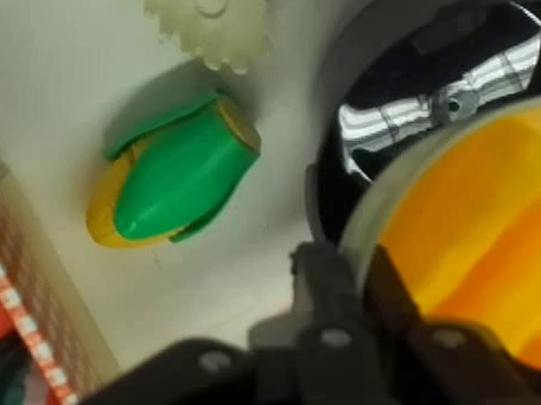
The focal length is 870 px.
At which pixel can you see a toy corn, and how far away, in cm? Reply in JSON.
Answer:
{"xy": [180, 178], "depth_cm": 32.0}

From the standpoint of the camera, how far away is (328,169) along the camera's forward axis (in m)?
0.287

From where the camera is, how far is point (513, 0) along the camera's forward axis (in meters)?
0.251

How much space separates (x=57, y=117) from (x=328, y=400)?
0.263 m

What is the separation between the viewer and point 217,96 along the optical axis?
325 mm

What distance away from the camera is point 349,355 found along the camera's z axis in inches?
4.91

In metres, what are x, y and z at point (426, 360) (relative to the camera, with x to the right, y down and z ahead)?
(0.022, 0.022, 0.126)

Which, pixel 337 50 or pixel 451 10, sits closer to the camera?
pixel 451 10

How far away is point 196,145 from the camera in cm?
31.8

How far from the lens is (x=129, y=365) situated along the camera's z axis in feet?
1.311

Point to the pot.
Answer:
[405, 10]

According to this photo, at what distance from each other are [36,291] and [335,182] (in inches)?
4.29

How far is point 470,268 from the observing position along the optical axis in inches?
7.67

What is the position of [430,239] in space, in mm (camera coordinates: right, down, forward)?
(34, 8, 192)

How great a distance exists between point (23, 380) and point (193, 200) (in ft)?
0.307

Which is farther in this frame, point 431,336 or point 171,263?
point 171,263

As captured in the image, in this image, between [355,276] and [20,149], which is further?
[20,149]

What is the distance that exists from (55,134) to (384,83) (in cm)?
14.7

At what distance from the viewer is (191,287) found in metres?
0.384
